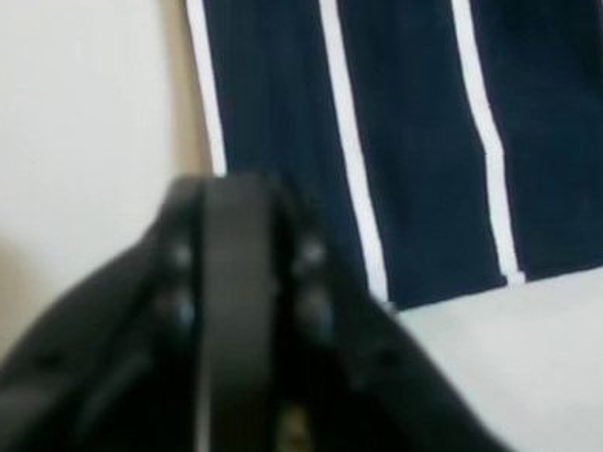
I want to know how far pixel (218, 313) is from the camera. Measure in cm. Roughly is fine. 10
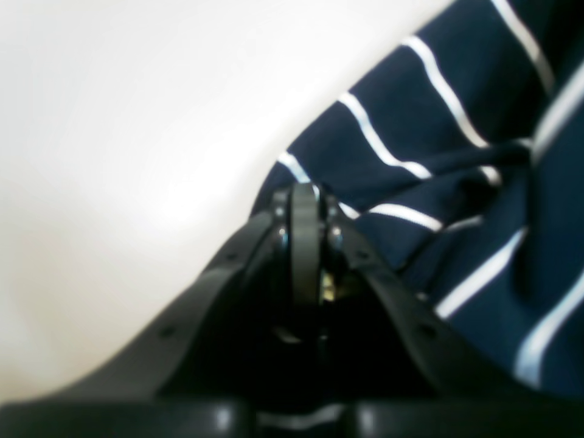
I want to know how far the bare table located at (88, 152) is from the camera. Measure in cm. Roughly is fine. 13
